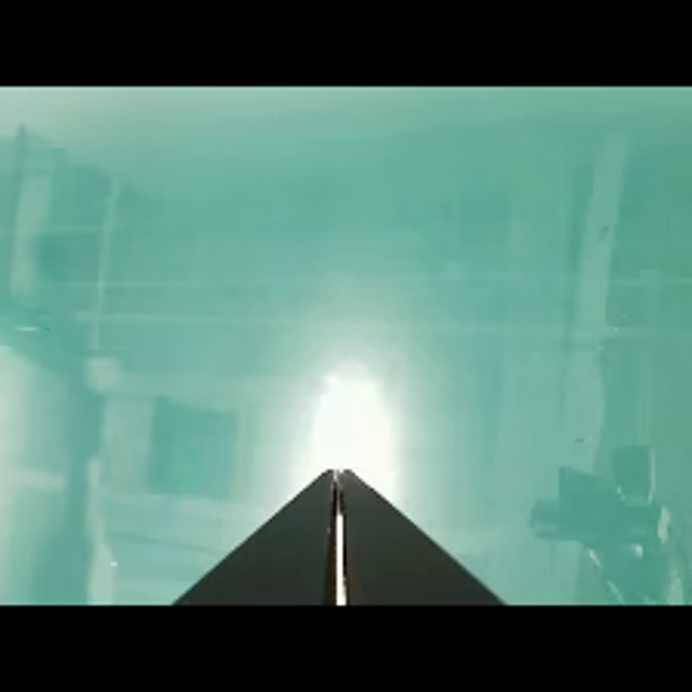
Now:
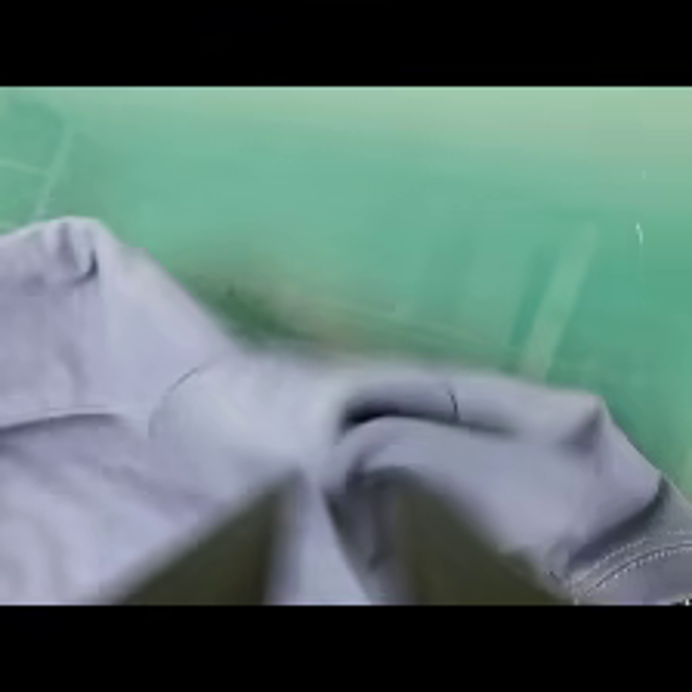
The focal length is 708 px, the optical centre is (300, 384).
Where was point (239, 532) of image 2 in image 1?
on the gripper
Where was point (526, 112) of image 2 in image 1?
out of view
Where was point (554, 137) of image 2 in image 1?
out of view
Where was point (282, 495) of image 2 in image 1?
on the gripper
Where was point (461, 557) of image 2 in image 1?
on the gripper
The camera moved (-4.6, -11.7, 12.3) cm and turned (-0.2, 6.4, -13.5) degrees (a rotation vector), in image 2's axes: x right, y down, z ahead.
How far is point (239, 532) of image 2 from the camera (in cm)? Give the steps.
In image 1: it moves with the camera, so can't triangulate
Depth ~ 13.1 cm
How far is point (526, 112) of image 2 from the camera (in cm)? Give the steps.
In image 1: out of view, so can't triangulate
Depth ~ 38.0 cm
